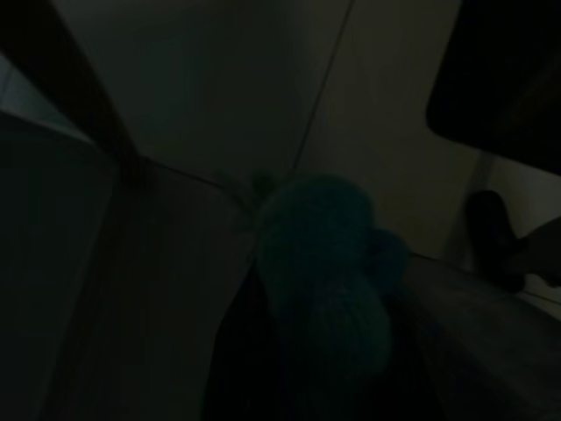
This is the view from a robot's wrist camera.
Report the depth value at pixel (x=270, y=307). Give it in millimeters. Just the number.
68
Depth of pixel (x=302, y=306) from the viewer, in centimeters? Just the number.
6.4
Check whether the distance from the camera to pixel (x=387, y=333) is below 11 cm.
yes
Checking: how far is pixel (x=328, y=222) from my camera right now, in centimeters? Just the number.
7.1
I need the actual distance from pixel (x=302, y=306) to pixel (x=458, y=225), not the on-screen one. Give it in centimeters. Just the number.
64.3
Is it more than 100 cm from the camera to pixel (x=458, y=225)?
no
